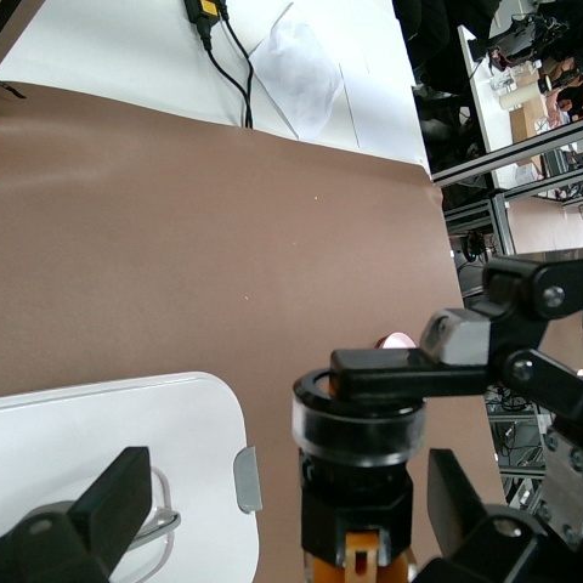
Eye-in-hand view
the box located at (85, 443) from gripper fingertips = 27.6 cm
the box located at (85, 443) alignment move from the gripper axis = left: 17.5 cm / down: 7.2 cm
